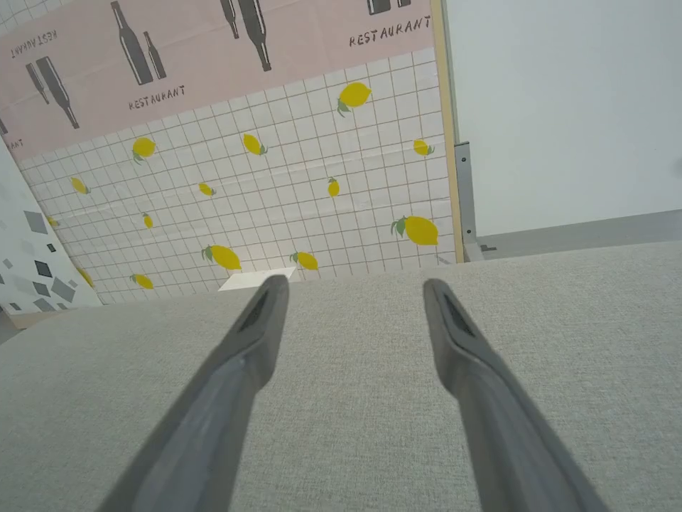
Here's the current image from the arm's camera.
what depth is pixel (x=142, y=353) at about 38.4 cm
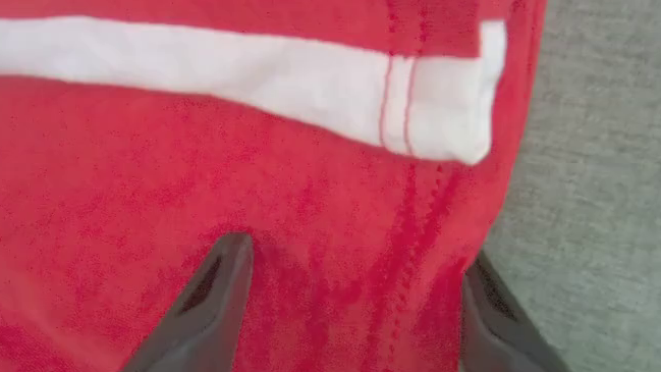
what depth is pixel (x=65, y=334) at about 12.6 cm
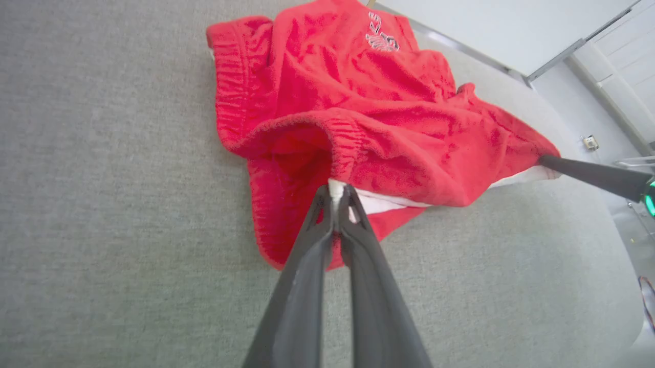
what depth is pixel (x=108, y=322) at about 10.8 cm
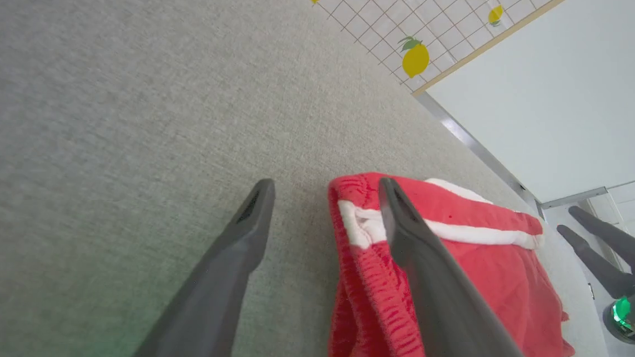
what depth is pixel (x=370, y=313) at about 11.1 cm
